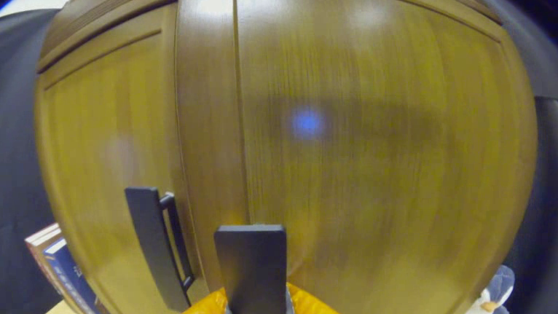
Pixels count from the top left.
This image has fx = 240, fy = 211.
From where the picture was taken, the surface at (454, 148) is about 10.7 centimetres away.
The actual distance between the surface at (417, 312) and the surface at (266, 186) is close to 18.5 centimetres.
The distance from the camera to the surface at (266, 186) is 12.2 centimetres.
